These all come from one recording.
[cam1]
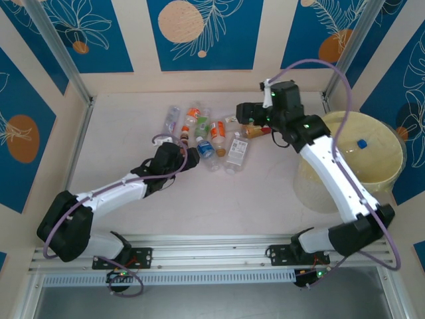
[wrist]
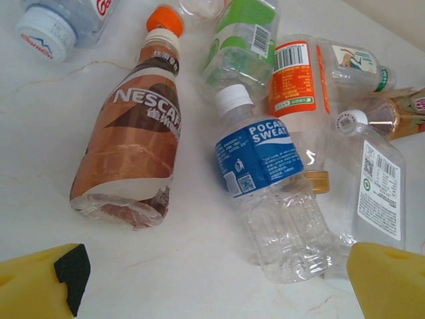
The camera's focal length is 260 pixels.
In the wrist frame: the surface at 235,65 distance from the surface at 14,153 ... 17.5 cm
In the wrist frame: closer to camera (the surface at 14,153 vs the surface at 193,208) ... the surface at 14,153
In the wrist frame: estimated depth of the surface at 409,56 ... 52.1 cm
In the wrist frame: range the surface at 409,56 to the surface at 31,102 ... 64.6 cm
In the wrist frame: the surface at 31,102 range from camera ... 18.6 cm
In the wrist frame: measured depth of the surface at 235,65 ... 21.7 cm
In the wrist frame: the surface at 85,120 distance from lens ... 19.9 cm
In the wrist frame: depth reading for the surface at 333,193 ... 24.3 cm
